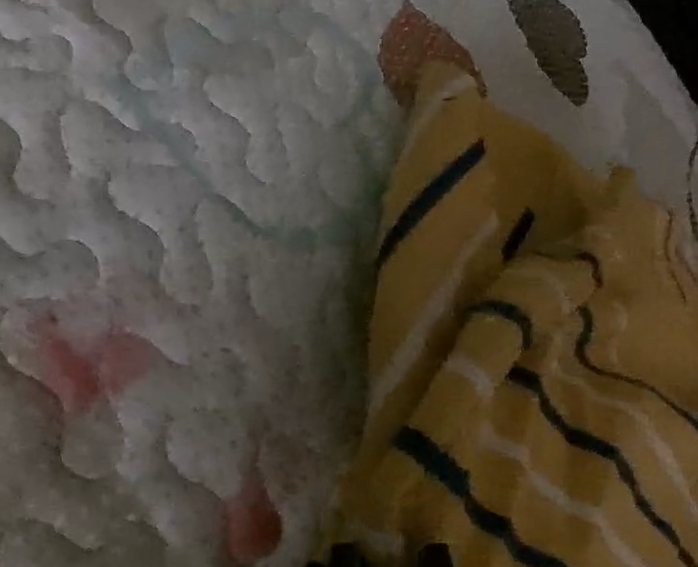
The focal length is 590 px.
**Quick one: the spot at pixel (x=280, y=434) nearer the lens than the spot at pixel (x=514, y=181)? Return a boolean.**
True

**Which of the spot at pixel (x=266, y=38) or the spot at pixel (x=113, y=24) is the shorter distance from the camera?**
spot at pixel (x=113, y=24)

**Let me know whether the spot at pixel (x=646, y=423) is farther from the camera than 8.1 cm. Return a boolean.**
True

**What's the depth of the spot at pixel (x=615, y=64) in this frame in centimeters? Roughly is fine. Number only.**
34

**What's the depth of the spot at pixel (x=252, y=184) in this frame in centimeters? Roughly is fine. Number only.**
16

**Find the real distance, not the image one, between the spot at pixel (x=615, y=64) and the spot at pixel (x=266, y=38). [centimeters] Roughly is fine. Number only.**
27

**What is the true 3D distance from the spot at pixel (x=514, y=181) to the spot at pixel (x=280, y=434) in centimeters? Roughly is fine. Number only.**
12

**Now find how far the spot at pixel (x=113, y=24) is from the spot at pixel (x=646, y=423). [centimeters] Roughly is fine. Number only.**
20

